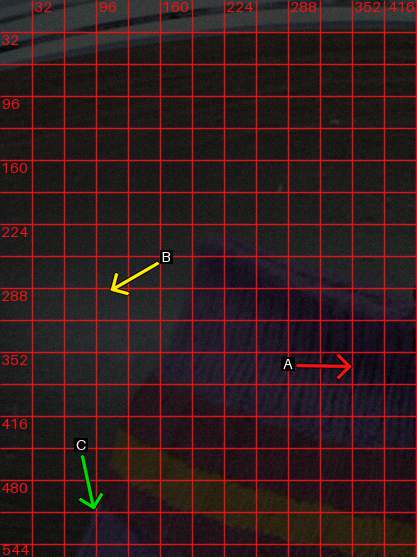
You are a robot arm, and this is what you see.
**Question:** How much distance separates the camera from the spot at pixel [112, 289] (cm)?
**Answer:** 13.8

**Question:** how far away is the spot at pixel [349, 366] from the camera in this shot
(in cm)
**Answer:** 10.5

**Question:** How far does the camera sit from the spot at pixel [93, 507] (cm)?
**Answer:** 10.9

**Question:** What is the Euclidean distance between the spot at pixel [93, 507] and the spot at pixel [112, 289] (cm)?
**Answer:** 5.8

